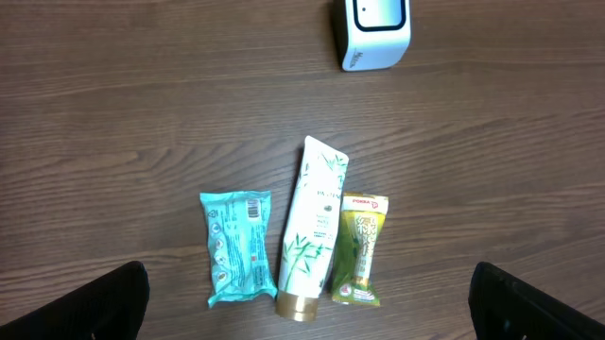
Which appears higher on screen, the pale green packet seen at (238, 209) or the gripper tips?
The pale green packet seen at (238, 209).
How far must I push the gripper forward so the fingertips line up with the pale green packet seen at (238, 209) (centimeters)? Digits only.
23.9
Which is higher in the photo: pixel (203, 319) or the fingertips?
The fingertips.
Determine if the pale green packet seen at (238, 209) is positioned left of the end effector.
Yes.
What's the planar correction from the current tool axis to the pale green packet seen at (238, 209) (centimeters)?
left 7.8 / down 13.0
